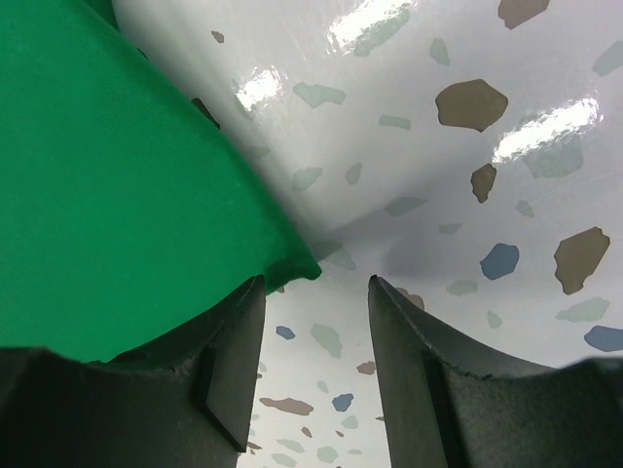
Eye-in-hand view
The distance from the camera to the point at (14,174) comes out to 185 mm.
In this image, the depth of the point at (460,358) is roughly 73 mm.
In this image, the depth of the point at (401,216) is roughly 144 mm.
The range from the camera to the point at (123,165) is 164 mm.
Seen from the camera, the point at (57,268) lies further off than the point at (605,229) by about 80 mm.
